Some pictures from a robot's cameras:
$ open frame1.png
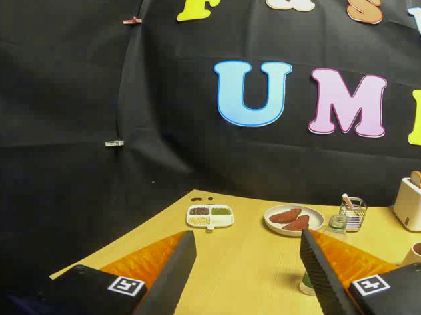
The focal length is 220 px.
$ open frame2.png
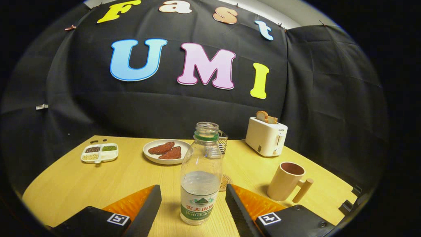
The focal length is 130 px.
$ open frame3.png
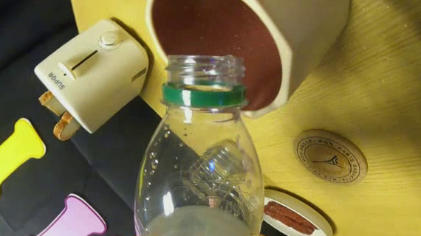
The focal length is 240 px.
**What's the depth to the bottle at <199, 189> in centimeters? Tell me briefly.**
8.7 centimetres, roughly.

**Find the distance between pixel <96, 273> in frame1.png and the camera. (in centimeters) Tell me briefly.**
7.7 centimetres or so.

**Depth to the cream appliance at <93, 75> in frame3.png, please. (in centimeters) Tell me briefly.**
Roughly 34.7 centimetres from the viewpoint.

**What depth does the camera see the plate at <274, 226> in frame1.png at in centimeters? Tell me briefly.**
Close to 65.1 centimetres.

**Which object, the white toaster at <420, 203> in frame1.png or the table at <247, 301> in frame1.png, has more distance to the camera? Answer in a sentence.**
The white toaster is farther.

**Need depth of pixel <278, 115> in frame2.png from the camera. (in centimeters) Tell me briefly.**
Roughly 112.7 centimetres from the viewpoint.

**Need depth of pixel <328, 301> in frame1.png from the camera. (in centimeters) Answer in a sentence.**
The camera is 6.8 centimetres from pixel <328, 301> in frame1.png.

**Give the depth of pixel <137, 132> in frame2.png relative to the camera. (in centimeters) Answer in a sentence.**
It's roughly 69.8 centimetres from the lens.

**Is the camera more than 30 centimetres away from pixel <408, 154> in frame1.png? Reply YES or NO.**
YES

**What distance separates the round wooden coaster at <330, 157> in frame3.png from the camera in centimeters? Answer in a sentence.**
It's roughly 25.3 centimetres from the lens.

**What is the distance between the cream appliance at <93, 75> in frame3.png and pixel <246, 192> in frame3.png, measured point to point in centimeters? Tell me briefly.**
34.2 centimetres or so.

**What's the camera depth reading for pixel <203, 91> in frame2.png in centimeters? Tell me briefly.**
About 80.8 centimetres from the camera.

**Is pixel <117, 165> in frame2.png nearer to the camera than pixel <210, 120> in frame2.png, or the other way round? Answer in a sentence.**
Pixel <117, 165> in frame2.png is in front.

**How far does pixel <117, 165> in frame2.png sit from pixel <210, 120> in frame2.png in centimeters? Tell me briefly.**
Best guess: 61.0 centimetres.

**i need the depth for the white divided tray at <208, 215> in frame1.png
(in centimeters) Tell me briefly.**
Maybe 74.3 centimetres.

